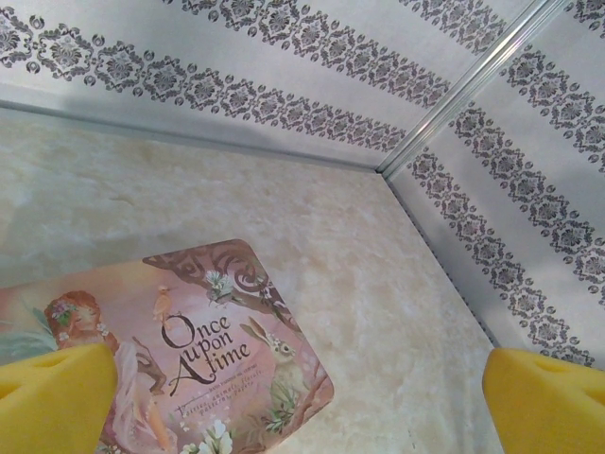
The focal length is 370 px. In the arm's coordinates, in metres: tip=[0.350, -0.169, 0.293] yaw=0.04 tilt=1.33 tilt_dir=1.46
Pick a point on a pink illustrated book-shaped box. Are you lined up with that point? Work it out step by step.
Pink illustrated book-shaped box: pixel (221, 375)
Spot straight below the gripper: below the image
Gap right in the image ≈ 0.050 m
Gap up in the image ≈ 0.089 m
Image right, in the arm's axes = (cos(yaw), sin(yaw)) = (cos(0.04), sin(0.04)) = (0.999, 0.040)
Image up, in the arm's axes = (-sin(yaw), cos(yaw)) = (-0.040, 0.999)
Move = gap right × image right + gap up × image up = 0.050 × (0.999, 0.040) + 0.089 × (-0.040, 0.999) = (0.046, 0.091) m
Target = tip + move = (0.350, -0.169) + (0.046, 0.091) = (0.396, -0.078) m
Length of the move = √(0.046² + 0.091²) = 0.102 m
Lined up (within 0.02 m)? 0.102 ≥ 0.02, so no
